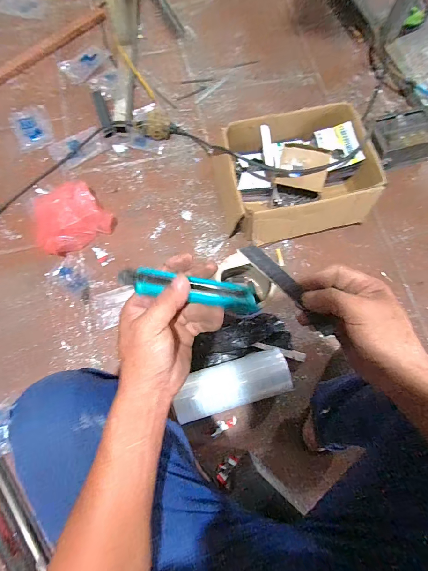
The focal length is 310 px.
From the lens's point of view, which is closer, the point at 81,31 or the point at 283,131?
the point at 283,131

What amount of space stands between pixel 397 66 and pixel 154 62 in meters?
0.742

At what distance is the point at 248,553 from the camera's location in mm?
357

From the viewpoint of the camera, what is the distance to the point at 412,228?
83.4 cm

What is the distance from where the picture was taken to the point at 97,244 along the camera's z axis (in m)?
0.812

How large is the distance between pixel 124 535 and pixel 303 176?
72.4 cm

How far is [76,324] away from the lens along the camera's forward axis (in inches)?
29.97

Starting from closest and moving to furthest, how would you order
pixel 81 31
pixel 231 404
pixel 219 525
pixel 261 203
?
pixel 219 525
pixel 231 404
pixel 261 203
pixel 81 31

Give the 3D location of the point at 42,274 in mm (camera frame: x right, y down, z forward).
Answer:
(-433, -27, 778)

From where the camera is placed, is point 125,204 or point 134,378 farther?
point 125,204

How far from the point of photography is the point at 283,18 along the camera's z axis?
1030mm

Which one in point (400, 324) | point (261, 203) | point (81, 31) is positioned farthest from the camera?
point (81, 31)

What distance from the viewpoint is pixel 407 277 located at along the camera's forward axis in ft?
2.650

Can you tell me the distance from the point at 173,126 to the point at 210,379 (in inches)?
28.55

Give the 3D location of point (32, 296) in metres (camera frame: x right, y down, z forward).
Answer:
(-0.453, 0.027, 0.769)

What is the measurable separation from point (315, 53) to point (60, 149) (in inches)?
34.53

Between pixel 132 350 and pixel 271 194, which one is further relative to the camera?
pixel 271 194

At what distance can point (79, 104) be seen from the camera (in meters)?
0.934

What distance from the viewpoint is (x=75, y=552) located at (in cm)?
25.9

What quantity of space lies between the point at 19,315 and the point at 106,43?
903 mm

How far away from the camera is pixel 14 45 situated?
1003 millimetres

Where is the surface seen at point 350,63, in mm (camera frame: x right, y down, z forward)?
(443, -720, 1003)

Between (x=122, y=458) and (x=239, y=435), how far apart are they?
0.482 m
